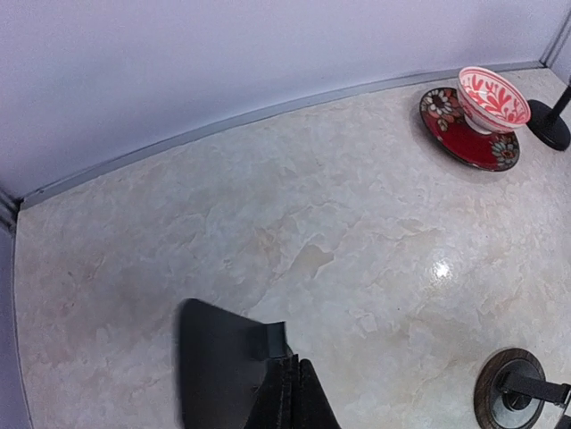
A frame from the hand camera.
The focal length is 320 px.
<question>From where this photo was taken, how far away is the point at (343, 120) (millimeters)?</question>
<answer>Around 386 mm.</answer>
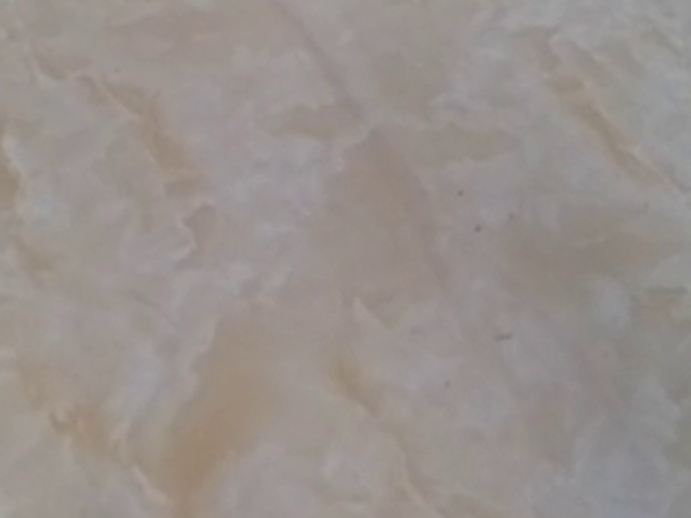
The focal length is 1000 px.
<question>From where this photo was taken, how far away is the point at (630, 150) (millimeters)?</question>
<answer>Around 335 mm.</answer>
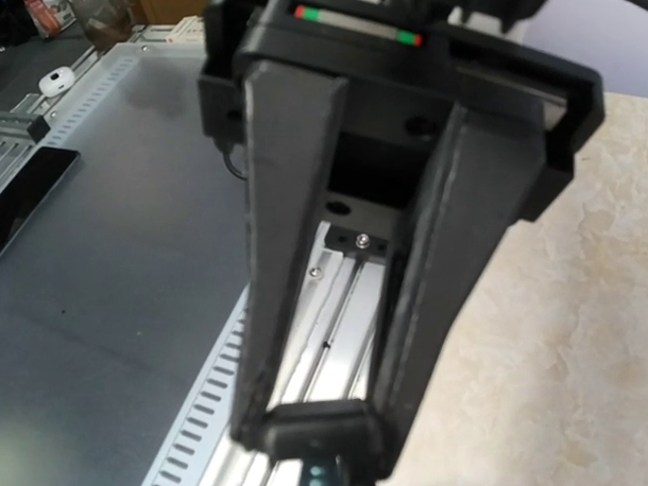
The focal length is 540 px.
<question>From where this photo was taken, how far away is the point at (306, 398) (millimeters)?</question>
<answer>Around 375 mm.</answer>
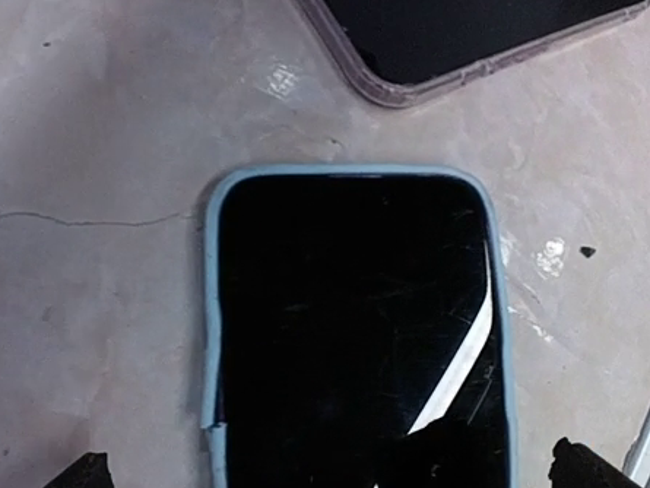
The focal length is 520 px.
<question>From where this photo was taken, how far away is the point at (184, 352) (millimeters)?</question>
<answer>Around 124 mm.</answer>
